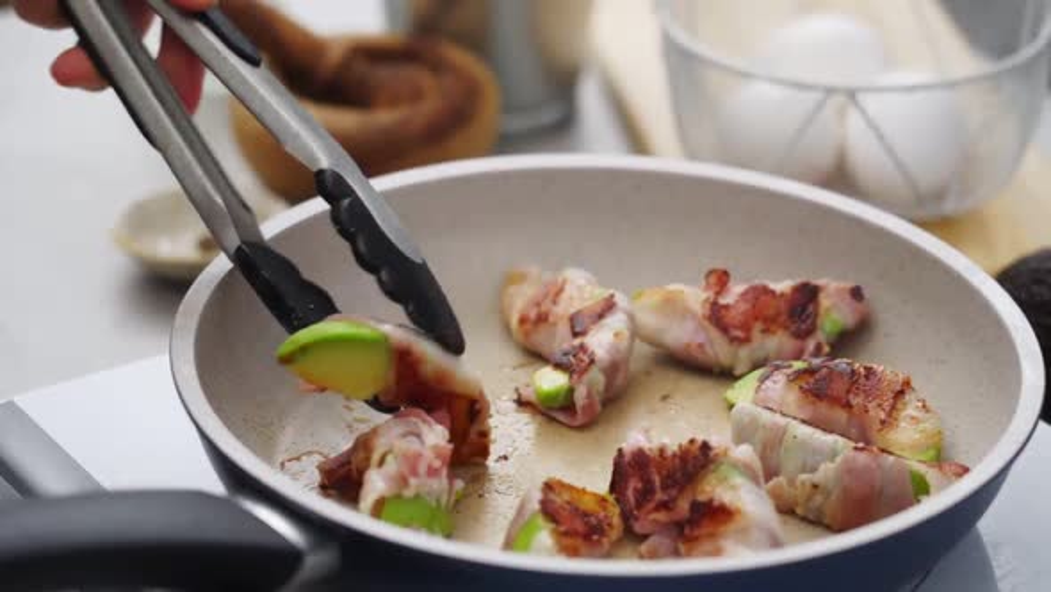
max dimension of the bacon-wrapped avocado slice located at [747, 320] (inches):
2.8
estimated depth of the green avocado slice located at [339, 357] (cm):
62.0
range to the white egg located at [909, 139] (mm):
857
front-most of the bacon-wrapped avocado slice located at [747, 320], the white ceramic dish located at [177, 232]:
bacon-wrapped avocado slice
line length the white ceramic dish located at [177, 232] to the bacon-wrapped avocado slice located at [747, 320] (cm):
30.9
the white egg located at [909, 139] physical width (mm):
46
